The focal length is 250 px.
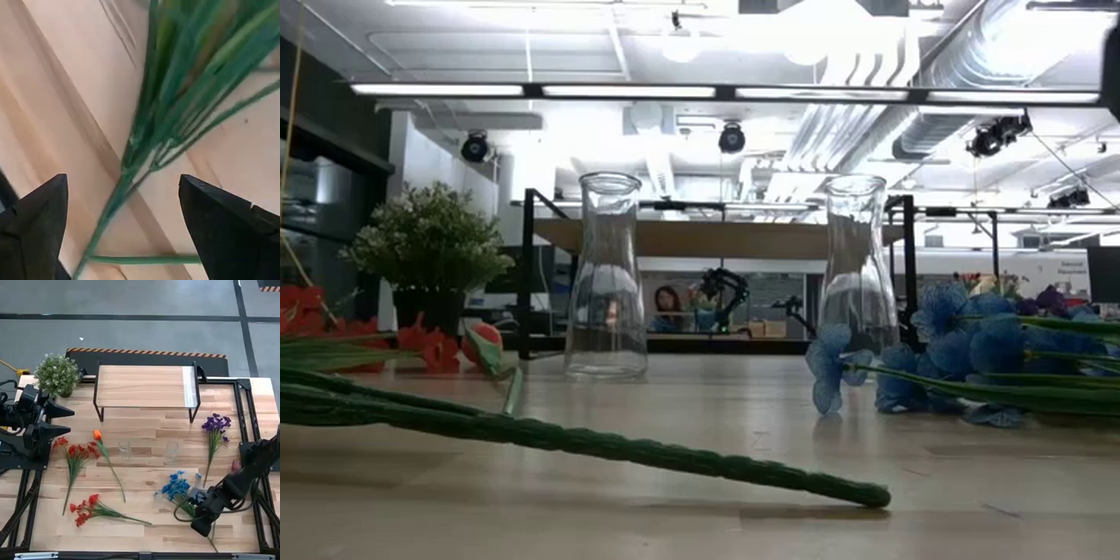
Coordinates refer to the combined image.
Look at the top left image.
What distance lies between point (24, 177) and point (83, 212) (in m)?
0.053

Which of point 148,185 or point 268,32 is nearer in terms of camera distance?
point 268,32

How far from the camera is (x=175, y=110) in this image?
12.8 centimetres

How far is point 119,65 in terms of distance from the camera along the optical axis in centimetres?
13.1

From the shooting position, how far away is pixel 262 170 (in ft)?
0.421

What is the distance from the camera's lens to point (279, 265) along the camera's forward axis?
0.193 ft

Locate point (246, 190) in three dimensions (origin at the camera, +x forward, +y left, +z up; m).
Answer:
(0.134, -0.052, -0.025)

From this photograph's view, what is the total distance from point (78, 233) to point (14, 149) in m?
0.077

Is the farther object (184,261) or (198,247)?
(184,261)

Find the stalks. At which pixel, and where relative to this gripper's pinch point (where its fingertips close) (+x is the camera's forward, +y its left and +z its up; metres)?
(162, 124), offset (0.023, -0.016, 0.027)

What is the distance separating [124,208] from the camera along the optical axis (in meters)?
0.160

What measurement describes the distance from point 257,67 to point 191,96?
0.094ft

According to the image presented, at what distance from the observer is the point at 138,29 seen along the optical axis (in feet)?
0.400

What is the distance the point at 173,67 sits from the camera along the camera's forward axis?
12.2cm

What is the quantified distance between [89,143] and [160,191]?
5.1 centimetres

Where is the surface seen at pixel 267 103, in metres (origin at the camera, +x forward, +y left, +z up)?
(0.118, -0.055, 0.016)

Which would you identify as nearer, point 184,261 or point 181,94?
point 181,94

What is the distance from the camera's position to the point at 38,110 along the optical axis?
155mm
